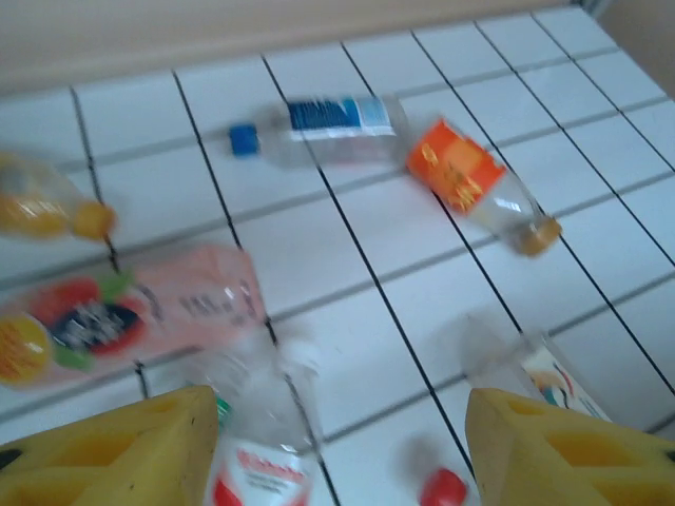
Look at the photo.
Operator: Distance from the orange-label bottle near (464,175) to the blue-label bottle near (327,121)? Answer in a sentence.
Robot: I get 13.0 centimeters.
Operator: Distance from the point at (378,319) to the point at (225,471)? Answer in a sentence.
Robot: I get 16.7 centimeters.
Operator: Distance from the point at (321,244) to the point at (172,65)? Answer in a sentence.
Robot: I get 26.8 centimeters.
Operator: Distance from the point at (259,172) to the point at (316,106)? Answer in a sentence.
Robot: I get 8.2 centimeters.
Operator: The point at (259,172) is how far from the camera? Tell me briefly.
Robot: Close to 40.1 centimeters.
Operator: Checking: how far is the orange-label bottle near (464,175) from my camera right now? Tell me briefly.
Robot: Depth: 36.5 centimeters.
Operator: I'd like the distance from the camera to the point at (172,65). Tell me briefly.
Robot: Roughly 45.2 centimeters.
Operator: Tell me the distance from the viewpoint to the blue-label bottle near (327,121). Answer in a sentence.
Robot: It's about 36.9 centimeters away.
